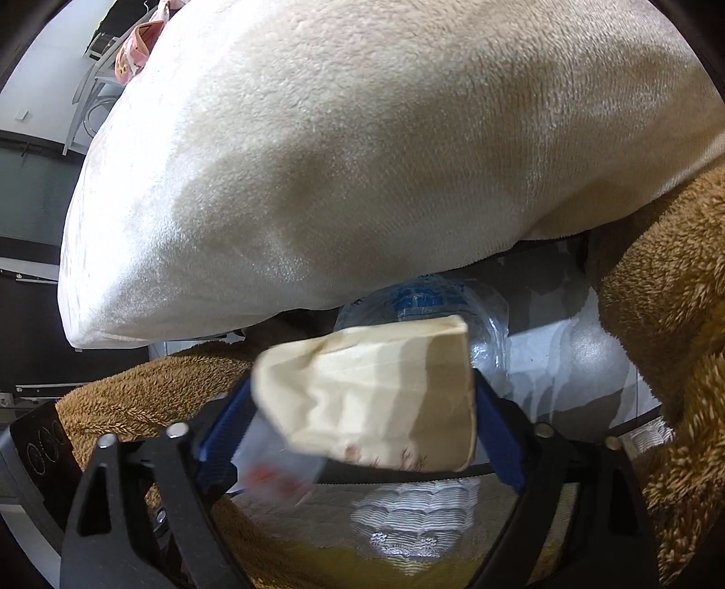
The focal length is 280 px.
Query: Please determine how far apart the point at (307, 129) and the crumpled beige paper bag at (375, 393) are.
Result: 4 inches
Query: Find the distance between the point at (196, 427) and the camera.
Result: 3 inches
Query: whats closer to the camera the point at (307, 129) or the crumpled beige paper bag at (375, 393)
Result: The point at (307, 129)
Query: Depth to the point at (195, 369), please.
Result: 12 inches
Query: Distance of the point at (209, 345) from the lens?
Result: 14 inches
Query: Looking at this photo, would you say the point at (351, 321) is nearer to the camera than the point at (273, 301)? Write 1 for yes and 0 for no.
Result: 0
